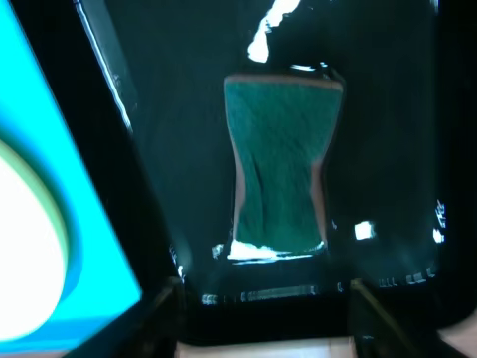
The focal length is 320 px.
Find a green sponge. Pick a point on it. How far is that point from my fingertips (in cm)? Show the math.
Where the fingertips would meet: at (263, 296), depth ≈ 9.5 cm
Green sponge: at (281, 107), depth ≈ 14.8 cm
Forward = object depth − fingertip depth = 14.8 − 9.5 = 5.3 cm
Right of the fingertips ≈ 0.8 cm
Down from the fingertips ≈ -6.7 cm
Straight-line distance = √(forward² + right² + down²) = √(5.3² + 0.8² + (-6.7)²) = 8.6 cm
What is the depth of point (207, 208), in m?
0.203
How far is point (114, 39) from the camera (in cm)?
16.7
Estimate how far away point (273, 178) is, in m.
0.162
